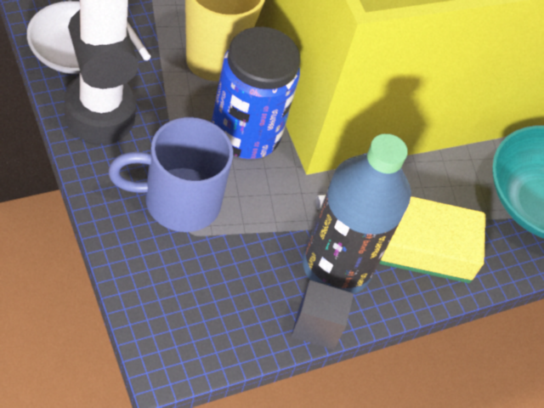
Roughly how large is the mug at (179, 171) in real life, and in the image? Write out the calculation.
True size ≈ 10.2 cm
Endpoints: (148, 207), (218, 128)
Size in pixels = √((218 - 148)² + (207 - 128)²) = 106 px
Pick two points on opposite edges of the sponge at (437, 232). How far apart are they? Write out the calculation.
True size ≈ 6.9 cm
Endpoints: (428, 274), (444, 204)
Size in pixels = √((444 - 428)² + (274 - 204)²) = 72 px
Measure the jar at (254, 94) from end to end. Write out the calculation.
True size ≈ 13.5 cm
Endpoints: (239, 157), (271, 28)
Size in pixels = √((271 - 239)² + (157 - 28)²) = 133 px
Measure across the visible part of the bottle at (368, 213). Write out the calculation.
True size ≈ 6.7 cm
Endpoints: (325, 197), (398, 225)
Size in pixels = √((398 - 325)² + (225 - 197)²) = 78 px
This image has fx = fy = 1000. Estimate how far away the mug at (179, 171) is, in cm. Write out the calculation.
Depth = focal length · true size / size in pixels = 1000 · 10.2 / 106 = 96.2 cm
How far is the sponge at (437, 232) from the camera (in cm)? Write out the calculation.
Depth = focal length · true size / size in pixels = 1000 · 6.9 / 72 = 95.8 cm
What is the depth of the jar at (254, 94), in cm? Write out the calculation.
Depth = focal length · true size / size in pixels = 1000 · 13.5 / 133 = 101.5 cm
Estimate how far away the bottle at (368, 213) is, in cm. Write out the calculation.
Depth = focal length · true size / size in pixels = 1000 · 6.7 / 78 = 85.9 cm
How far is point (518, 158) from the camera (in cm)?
105.3
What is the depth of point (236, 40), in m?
0.932
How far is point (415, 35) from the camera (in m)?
0.874
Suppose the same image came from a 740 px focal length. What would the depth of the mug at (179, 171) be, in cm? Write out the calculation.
Depth = focal length · true size / size in pixels = 740 · 10.2 / 106 = 71.2 cm
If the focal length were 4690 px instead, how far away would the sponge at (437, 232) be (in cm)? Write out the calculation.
Depth = focal length · true size / size in pixels = 4690 · 6.9 / 72 = 449.5 cm
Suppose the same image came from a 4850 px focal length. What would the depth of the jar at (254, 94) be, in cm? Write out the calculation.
Depth = focal length · true size / size in pixels = 4850 · 13.5 / 133 = 492.3 cm
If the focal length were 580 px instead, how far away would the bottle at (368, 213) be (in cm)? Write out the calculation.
Depth = focal length · true size / size in pixels = 580 · 6.7 / 78 = 49.8 cm
